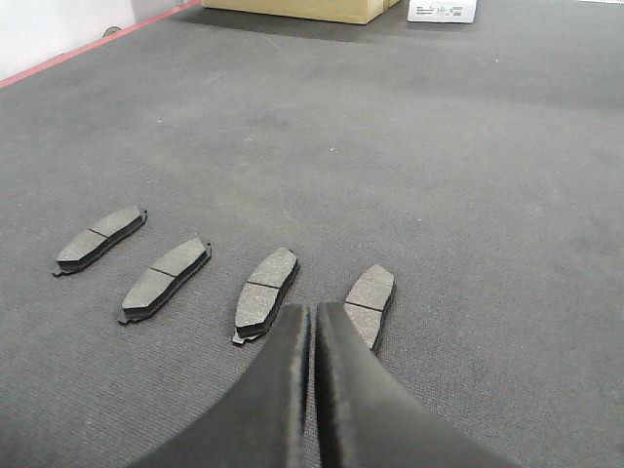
Q1. Looking at this photo, is pixel x=214, y=165 or pixel x=196, y=216 farther from where the picture was taken?
A: pixel x=196, y=216 B: pixel x=214, y=165
A1. B

Q2. How much distance separates the camera from pixel x=423, y=136?
A: 129.0 centimetres B: 251.0 centimetres C: 66.3 centimetres D: 34.1 centimetres
A2. C

Q3. What's the depth to pixel x=505, y=278?
A: 44.3 centimetres B: 23.9 centimetres
A3. A

Q4. How far away does pixel x=296, y=143 sit from the point where this was shot?
A: 66.1 centimetres B: 111.5 centimetres
A4. A

Q5. is the camera less than 100 centimetres away from pixel x=380, y=137
A: No B: Yes
A5. B

Q6. Give me the range from the camera to pixel x=446, y=312.
A: 18.3 centimetres B: 27.5 centimetres C: 41.4 centimetres
A6. C

